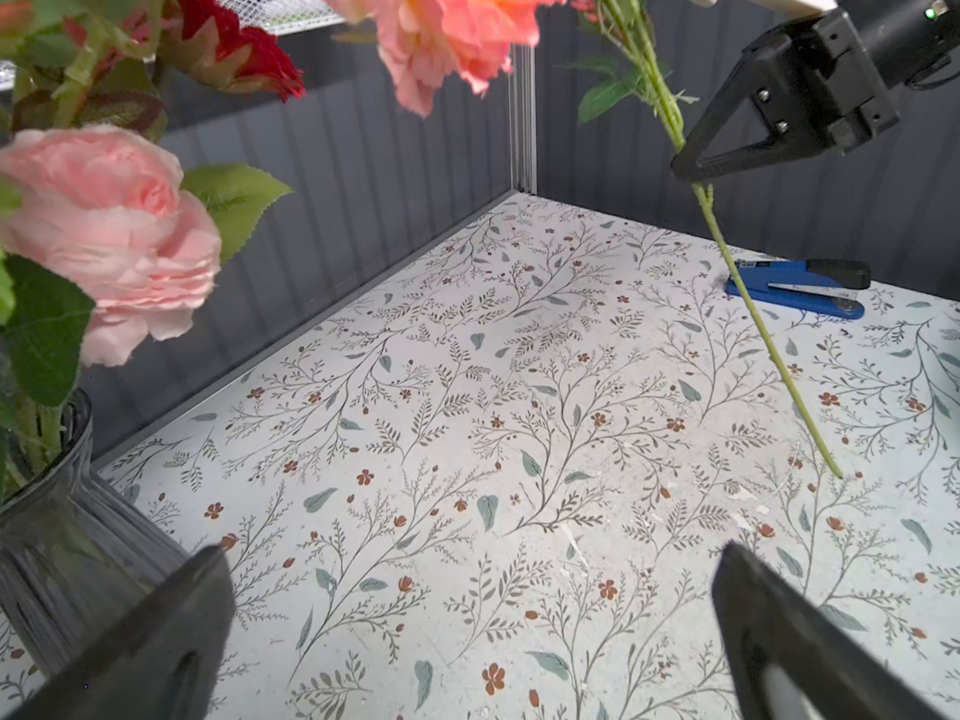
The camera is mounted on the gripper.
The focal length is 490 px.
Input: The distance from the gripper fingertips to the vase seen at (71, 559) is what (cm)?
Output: From the fingertips, the distance to the vase seen at (71, 559) comes to 28.4 cm.
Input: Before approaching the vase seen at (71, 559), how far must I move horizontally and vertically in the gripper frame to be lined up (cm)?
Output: To line the gripper up with the vase seen at (71, 559) in its own frame, it should move 21.3 cm left and 15.1 cm down.
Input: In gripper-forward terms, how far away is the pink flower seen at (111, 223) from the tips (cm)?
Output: Ignoring sideways offset, the pink flower seen at (111, 223) is ahead of the fingertips along the gripper's pointing direction by 7.6 cm.
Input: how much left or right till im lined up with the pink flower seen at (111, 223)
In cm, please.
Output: The sideways correction needed to align the end effector with the pink flower seen at (111, 223) is 10.6 cm left.
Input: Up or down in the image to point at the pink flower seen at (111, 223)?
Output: As shown by the wrist cam, the gripper reaches the pink flower seen at (111, 223) in aim by moving up.
